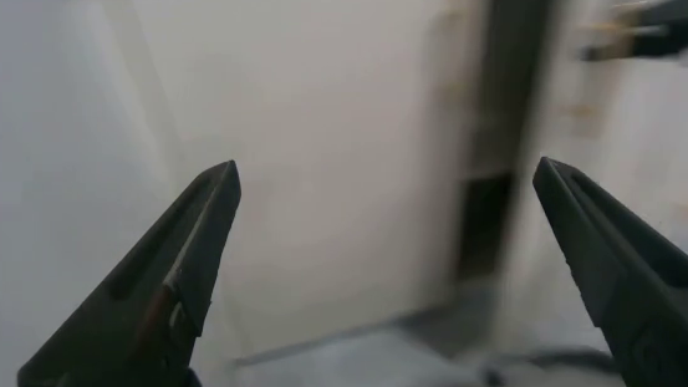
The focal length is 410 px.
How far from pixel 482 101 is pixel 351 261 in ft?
1.059

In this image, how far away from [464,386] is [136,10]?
81.1cm

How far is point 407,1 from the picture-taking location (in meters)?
0.439

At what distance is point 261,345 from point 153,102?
0.483m

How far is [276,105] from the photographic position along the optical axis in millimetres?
477

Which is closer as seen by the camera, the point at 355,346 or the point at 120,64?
the point at 120,64

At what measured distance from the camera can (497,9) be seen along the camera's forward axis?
0.471 meters

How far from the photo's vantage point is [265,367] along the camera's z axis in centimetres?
80.2

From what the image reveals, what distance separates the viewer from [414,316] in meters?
0.884

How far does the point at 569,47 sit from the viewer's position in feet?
1.726

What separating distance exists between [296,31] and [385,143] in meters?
0.191

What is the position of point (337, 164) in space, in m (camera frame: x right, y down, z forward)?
(-0.008, -0.039, 0.554)

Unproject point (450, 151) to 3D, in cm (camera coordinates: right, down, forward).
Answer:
(15.6, -6.2, 58.6)

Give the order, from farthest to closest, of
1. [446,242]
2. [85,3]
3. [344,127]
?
[446,242] → [344,127] → [85,3]

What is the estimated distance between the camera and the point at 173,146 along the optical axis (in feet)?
1.584

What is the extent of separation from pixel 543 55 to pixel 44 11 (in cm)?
55.3

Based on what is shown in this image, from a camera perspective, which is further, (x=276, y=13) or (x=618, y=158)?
(x=618, y=158)

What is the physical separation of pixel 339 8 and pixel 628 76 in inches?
17.84

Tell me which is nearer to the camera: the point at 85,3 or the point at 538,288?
the point at 85,3

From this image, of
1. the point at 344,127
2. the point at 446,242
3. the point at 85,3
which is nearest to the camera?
the point at 85,3

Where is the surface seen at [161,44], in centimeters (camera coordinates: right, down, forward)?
(-17.9, -14.7, 40.3)

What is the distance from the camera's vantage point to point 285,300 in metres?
0.692

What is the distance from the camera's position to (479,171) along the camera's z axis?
628 mm
